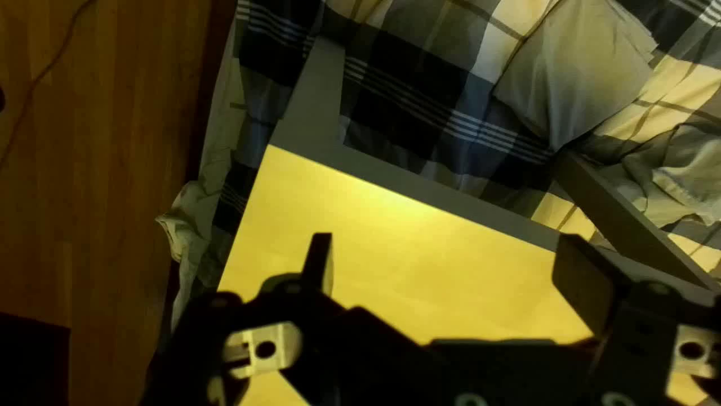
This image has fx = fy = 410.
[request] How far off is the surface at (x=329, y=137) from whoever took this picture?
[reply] 33 centimeters
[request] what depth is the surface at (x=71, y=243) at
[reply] 139 centimeters
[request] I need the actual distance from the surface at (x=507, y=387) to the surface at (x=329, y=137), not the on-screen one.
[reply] 27 centimeters
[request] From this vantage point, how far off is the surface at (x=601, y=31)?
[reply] 60 centimeters
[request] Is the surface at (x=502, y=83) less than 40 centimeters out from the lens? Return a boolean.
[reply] false
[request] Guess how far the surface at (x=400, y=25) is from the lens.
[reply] 59 centimeters
